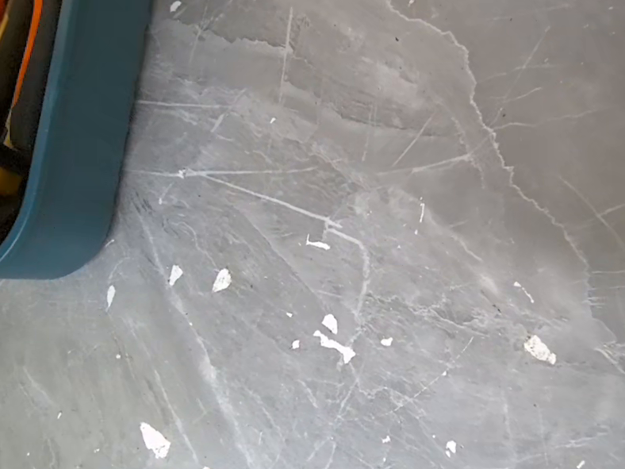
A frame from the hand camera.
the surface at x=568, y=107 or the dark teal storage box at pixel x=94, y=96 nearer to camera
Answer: the surface at x=568, y=107
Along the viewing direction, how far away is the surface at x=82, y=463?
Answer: roughly 0.305 meters
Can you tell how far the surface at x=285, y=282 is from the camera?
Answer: roughly 0.280 meters
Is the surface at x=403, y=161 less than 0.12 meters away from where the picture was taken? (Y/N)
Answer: N
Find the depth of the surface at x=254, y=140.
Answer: roughly 0.301 meters
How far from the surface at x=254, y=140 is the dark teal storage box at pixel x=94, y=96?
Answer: roughly 0.080 meters
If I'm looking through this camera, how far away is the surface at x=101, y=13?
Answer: roughly 0.288 meters
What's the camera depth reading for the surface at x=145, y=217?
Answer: roughly 0.317 meters
